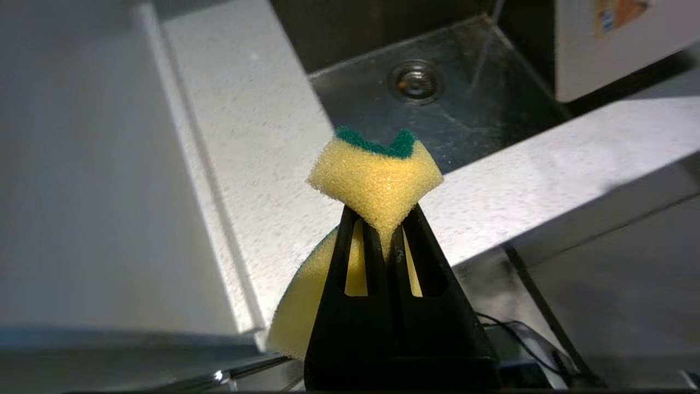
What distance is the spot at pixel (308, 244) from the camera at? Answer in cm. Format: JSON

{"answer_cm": 38.7}

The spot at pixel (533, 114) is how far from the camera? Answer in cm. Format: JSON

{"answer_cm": 70.0}

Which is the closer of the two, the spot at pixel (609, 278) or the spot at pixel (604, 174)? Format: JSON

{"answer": "spot at pixel (604, 174)"}

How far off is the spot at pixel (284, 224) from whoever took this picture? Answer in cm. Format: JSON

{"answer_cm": 39.5}

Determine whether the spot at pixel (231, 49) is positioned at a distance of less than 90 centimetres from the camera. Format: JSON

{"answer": true}

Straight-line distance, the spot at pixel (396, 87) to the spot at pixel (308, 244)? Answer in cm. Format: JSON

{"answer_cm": 46.1}

